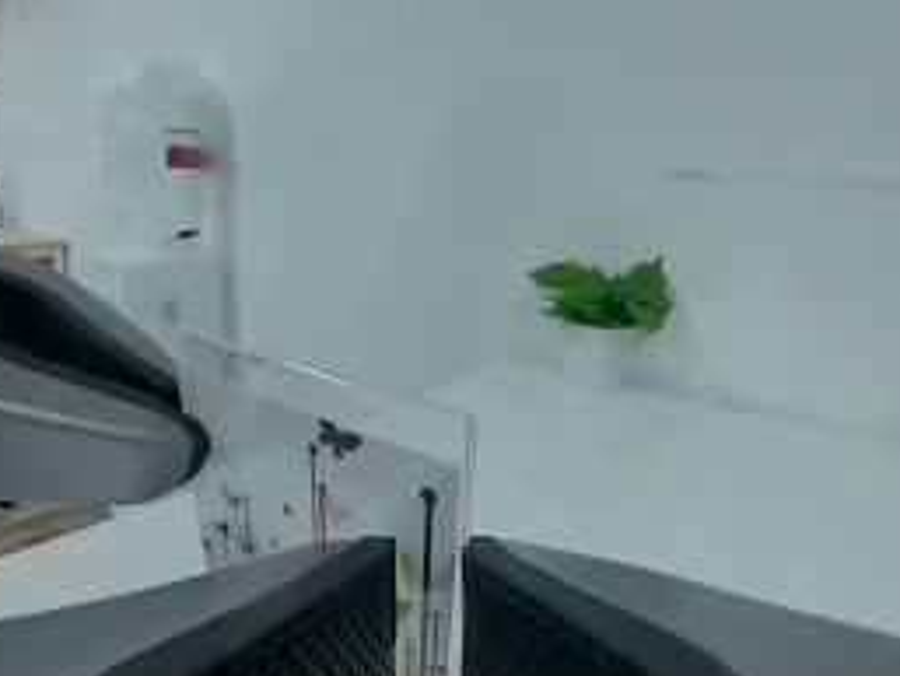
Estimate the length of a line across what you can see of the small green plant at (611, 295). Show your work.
Physical span ≈ 16.4 cm
Endpoints: (548, 295), (670, 295)
Apparent span = 670 - 548 = 122 px
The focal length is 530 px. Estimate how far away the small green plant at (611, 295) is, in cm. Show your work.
Distance from the camera = focal length * physical span / apparent span = 530 * 16.4 / 122 = 71.2 cm
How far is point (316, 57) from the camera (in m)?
1.055
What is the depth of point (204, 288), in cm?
127.3
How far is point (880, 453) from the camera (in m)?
0.507
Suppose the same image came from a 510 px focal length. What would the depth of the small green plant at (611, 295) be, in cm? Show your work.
Distance from the camera = focal length * physical span / apparent span = 510 * 16.4 / 122 = 68.6 cm
